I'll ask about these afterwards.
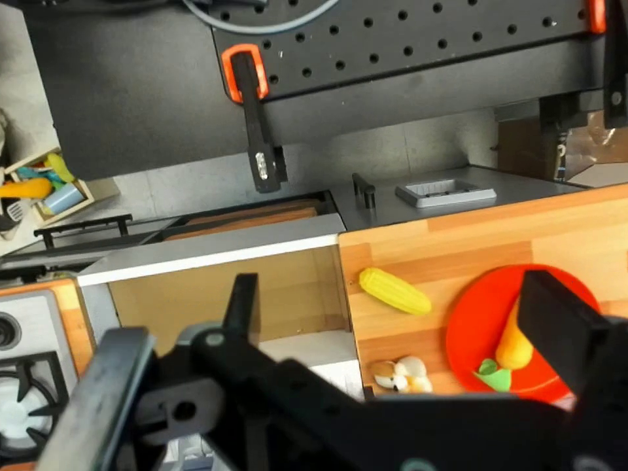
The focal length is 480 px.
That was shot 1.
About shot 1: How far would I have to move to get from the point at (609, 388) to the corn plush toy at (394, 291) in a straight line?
Approximately 0.477m
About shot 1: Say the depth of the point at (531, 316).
Approximately 0.154m
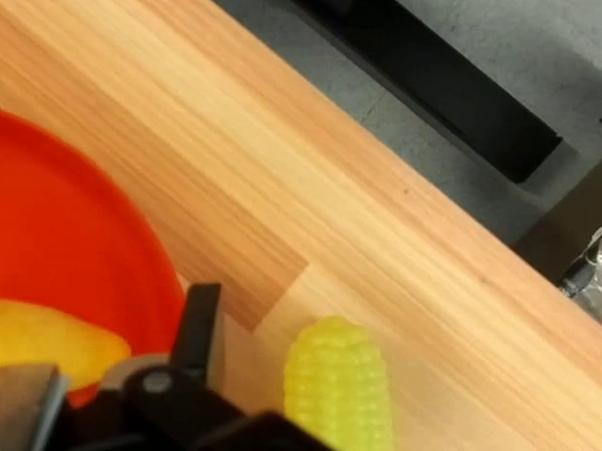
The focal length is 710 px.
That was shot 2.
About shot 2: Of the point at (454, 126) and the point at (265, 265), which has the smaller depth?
The point at (265, 265)
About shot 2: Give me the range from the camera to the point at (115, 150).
Approximately 0.247m
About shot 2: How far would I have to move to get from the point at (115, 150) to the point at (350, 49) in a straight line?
Approximately 0.604m
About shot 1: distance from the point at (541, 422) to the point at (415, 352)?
Approximately 0.531m
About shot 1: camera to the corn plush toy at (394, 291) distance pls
Approximately 0.564m
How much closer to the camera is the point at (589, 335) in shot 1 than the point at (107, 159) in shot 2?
0.121m
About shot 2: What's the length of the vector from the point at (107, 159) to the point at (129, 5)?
Approximately 0.054m
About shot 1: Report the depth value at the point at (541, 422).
Approximately 0.089m
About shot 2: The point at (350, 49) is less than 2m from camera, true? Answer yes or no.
Yes
